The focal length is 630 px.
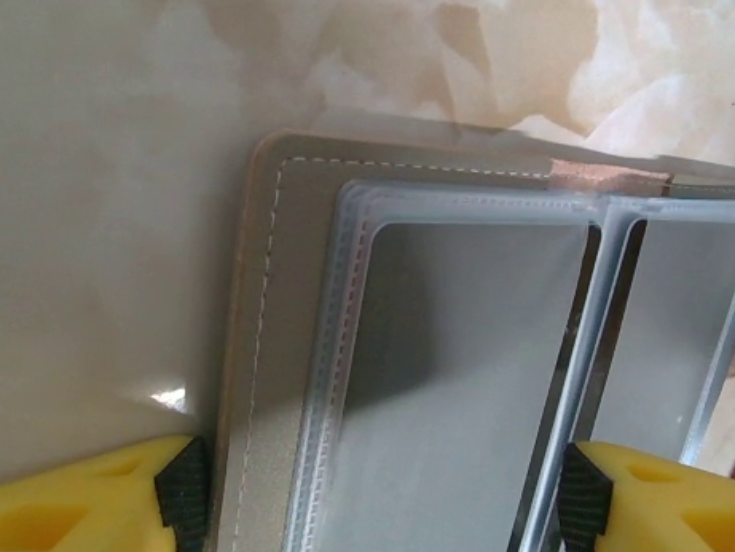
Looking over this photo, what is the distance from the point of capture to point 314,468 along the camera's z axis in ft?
0.325

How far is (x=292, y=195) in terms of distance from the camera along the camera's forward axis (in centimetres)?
8.5

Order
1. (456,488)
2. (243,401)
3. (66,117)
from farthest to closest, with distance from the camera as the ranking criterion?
(456,488) > (243,401) > (66,117)

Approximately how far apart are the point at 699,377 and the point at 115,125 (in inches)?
6.14

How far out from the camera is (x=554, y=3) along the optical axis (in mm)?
107

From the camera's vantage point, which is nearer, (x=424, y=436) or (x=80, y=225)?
(x=80, y=225)

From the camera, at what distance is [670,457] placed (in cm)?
17.1

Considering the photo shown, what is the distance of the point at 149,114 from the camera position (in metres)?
0.076

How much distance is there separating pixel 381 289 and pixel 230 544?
4.6 centimetres

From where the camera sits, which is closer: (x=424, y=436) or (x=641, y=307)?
(x=424, y=436)

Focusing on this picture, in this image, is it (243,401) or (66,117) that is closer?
(66,117)

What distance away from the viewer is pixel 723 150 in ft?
0.509

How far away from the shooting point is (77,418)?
0.275 ft

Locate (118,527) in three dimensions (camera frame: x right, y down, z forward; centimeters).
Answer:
(-2.6, 2.6, 6.7)

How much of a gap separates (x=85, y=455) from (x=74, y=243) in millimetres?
30

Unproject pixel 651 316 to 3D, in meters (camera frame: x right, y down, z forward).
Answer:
(0.064, 0.009, 0.140)

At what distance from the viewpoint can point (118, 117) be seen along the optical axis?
7.4 cm

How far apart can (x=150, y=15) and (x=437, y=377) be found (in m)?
0.069

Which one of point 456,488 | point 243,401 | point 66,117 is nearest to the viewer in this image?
point 66,117

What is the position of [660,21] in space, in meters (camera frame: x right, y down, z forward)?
(0.061, -0.053, 0.125)

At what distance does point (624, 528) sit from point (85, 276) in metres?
0.071

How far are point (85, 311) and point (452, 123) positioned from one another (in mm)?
62

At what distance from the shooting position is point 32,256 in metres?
0.074
